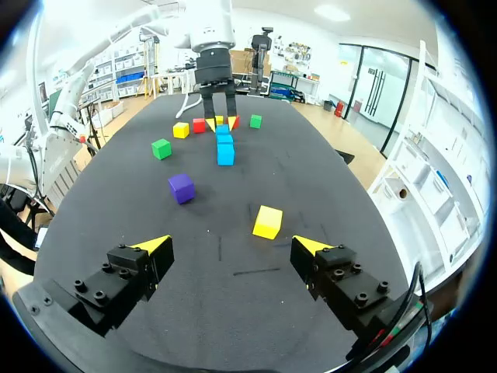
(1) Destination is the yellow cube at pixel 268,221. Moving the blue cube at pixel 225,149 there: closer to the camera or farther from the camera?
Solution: closer
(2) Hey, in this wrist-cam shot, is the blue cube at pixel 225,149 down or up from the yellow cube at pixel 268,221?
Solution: up
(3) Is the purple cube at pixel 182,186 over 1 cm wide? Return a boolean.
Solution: true
